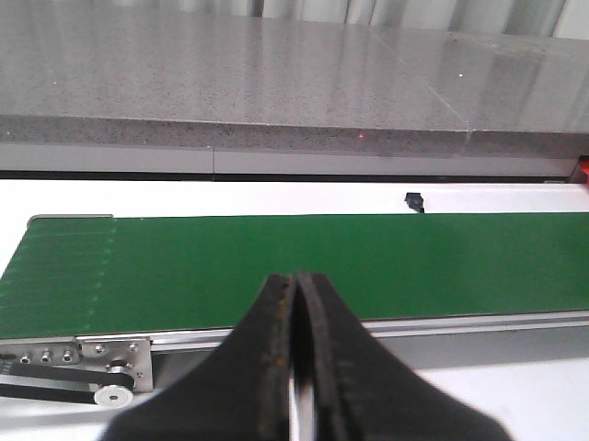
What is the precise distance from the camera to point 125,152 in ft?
2.06

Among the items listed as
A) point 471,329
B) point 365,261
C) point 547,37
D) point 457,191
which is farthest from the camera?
point 547,37

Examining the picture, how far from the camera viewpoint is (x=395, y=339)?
453mm

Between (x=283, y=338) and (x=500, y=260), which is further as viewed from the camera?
(x=500, y=260)

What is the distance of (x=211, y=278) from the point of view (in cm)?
40.6

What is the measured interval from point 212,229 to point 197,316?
116 millimetres

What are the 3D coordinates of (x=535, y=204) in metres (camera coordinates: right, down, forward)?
(0.361, 0.006, 0.684)

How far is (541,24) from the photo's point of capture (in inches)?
50.33

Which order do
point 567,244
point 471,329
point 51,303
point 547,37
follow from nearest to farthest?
point 51,303 → point 471,329 → point 567,244 → point 547,37

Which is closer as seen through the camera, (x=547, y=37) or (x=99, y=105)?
(x=99, y=105)

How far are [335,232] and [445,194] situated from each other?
0.28 meters

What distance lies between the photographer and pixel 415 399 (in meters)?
0.06

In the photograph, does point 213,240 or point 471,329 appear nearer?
point 471,329

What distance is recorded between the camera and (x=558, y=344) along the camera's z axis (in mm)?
459

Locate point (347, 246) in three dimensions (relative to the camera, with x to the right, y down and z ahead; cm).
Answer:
(5.3, 4.7, 45.9)

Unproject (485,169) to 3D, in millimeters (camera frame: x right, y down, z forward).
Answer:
(304, -49, 726)

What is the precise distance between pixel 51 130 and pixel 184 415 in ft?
2.05

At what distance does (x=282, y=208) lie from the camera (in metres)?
0.62

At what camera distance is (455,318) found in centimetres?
39.5

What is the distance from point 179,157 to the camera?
64.5cm

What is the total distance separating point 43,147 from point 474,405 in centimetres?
59.2

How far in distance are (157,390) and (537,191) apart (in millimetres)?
623

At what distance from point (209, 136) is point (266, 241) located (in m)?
0.23
